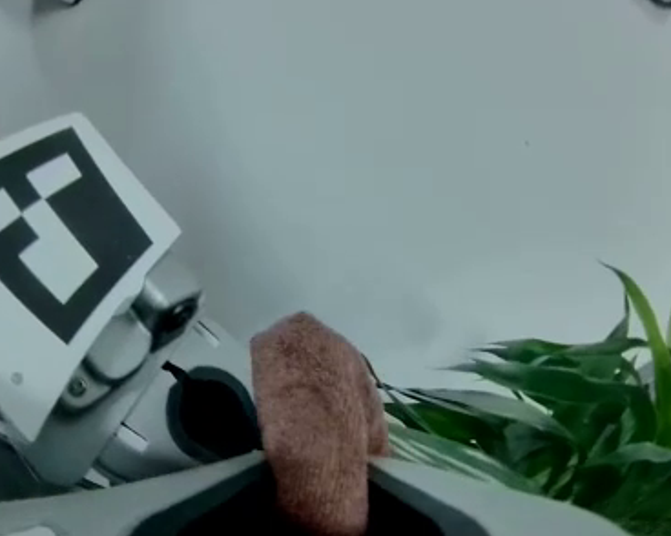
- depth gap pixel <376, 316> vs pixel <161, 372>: 212 mm
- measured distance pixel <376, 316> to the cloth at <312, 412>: 240 mm
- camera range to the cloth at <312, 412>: 79 mm
